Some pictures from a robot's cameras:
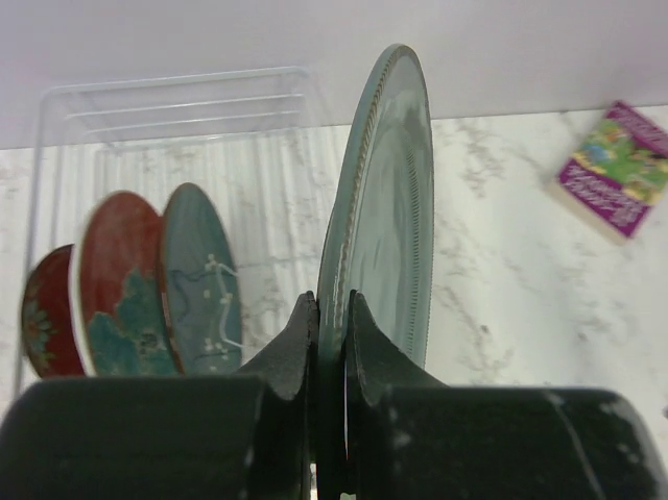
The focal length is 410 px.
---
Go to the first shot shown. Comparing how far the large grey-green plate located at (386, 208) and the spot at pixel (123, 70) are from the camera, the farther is the spot at pixel (123, 70).
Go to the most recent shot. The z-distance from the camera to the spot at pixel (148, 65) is eighteen inches.
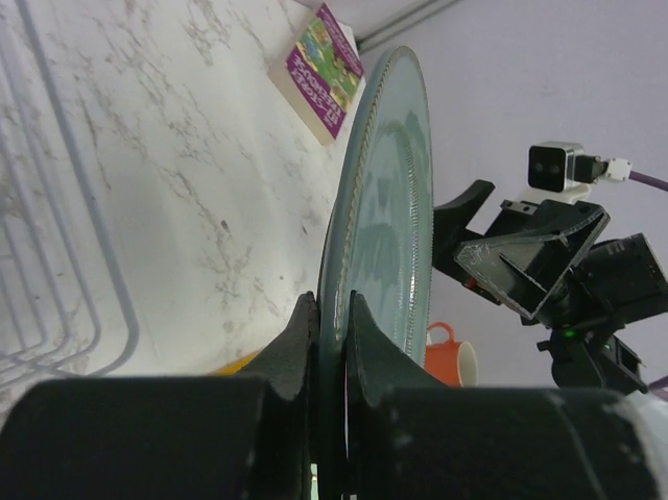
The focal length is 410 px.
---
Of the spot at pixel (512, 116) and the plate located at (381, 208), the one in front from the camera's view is the plate located at (381, 208).
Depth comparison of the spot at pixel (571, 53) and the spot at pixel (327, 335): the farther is the spot at pixel (571, 53).
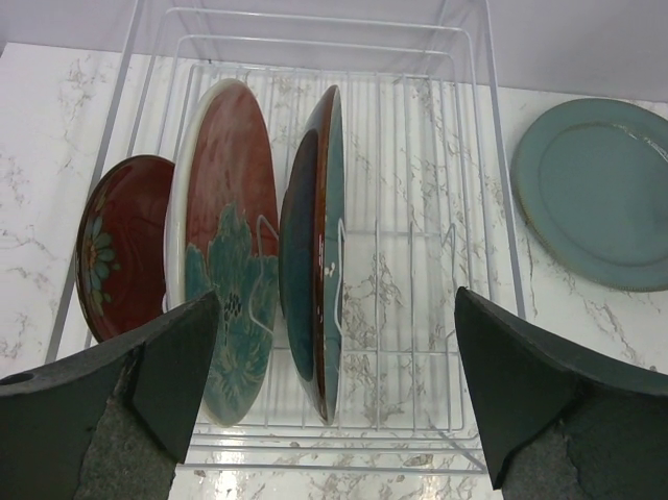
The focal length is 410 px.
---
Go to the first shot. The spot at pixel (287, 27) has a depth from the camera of seventeen inches.
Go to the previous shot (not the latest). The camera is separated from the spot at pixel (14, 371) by eleven inches.
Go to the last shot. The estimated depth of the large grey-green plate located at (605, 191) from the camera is seventeen inches.
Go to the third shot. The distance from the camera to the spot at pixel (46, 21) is seventeen inches.
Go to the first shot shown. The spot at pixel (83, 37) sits sixteen inches from the camera.
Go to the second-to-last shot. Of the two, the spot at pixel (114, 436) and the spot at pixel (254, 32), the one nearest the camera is the spot at pixel (114, 436).
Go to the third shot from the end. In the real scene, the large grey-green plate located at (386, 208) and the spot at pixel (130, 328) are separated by eleven inches, point to point.
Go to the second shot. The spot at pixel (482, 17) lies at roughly twenty-seven inches from the camera.
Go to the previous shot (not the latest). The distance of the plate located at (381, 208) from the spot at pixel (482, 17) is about twenty-six inches.
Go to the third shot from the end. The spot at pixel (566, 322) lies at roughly twenty-one inches from the camera.
